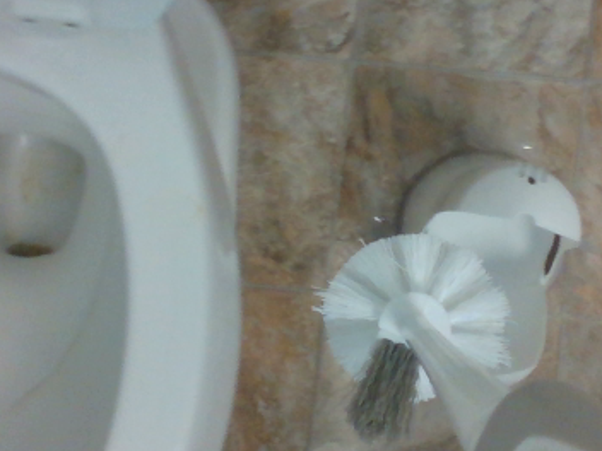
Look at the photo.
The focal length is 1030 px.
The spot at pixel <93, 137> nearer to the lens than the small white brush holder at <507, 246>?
yes
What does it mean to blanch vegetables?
Boil briefly, then cool in ice water.
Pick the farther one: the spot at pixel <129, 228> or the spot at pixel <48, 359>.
the spot at pixel <48, 359>
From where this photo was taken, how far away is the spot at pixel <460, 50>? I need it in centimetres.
approx. 87.0 centimetres
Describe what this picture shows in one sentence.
A white toilet brush with a patch of grey-brown bristles is held over a brown tiled floor, with its white holder behind it and a white toilet on the left.
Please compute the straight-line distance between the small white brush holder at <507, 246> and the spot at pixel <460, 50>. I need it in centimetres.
approx. 19.8 centimetres
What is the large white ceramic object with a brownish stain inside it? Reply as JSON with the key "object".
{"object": "toilet"}
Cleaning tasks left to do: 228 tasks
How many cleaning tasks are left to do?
There are 228 tasks left to do.
